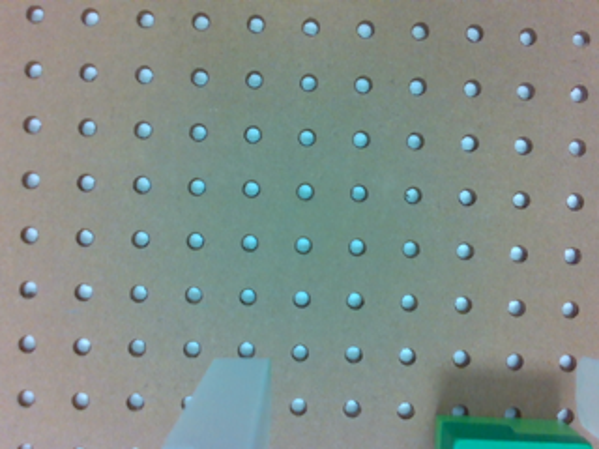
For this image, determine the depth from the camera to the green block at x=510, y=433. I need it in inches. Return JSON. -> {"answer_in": 10.0}
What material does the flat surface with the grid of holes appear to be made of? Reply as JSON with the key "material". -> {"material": "fiberboard"}
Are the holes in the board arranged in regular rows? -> Yes, in regular rows.
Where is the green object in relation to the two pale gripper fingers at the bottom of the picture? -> The green object is between the two pale fingers, next to the right-hand one.
